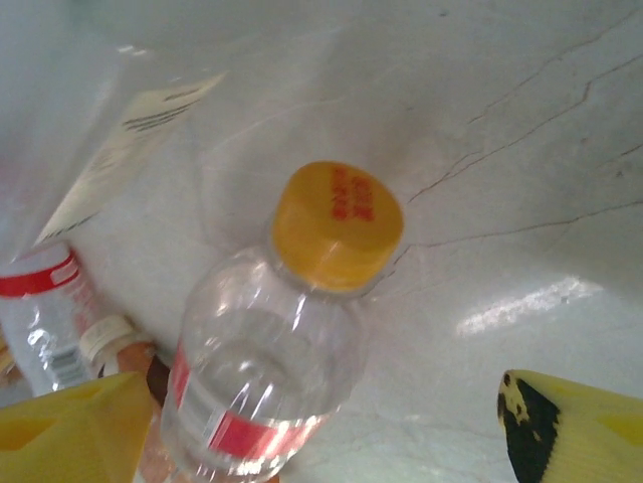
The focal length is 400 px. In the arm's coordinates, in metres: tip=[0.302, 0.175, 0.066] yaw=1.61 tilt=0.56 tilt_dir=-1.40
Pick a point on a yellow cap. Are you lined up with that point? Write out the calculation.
Yellow cap: pixel (338, 225)
Spot straight below the gripper: (406, 277)
Offset right in the picture: about -0.003 m
Offset up in the picture: about 0.038 m
Picture right, in the arm's axes = (cos(yaw), sin(yaw)) = (cos(1.61), sin(1.61)) = (-0.039, 0.999)
Picture up, in the arm's axes = (-sin(yaw), cos(yaw)) = (-0.999, -0.039)
Move = offset right * picture right + offset up * picture up = -0.003 * (-0.039, 0.999) + 0.038 * (-0.999, -0.039) = (-0.038, -0.004) m
New position = tip + move = (0.302, 0.175) + (-0.038, -0.004) = (0.264, 0.171) m
Length of the move = sqrt((-0.038)^2 + (-0.004)^2) = 0.038 m
Lined up (within 0.02 m)? 0.038 >= 0.02, so no
